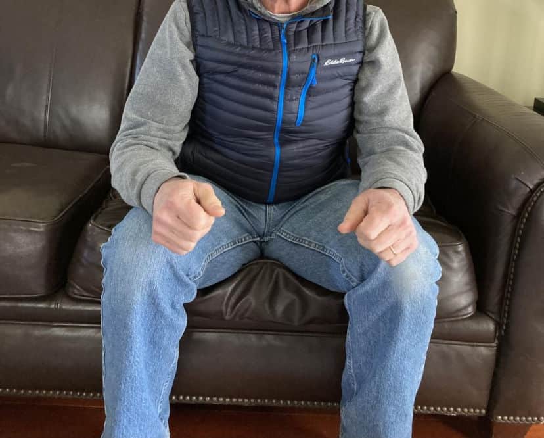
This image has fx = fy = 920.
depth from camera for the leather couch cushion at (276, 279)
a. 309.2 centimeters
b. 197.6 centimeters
b
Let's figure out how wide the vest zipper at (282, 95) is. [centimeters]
1.4 centimeters
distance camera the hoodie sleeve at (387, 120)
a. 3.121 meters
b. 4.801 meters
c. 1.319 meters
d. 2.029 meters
d
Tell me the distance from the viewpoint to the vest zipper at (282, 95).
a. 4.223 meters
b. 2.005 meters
b
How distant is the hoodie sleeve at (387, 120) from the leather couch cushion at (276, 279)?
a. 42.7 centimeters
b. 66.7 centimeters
a
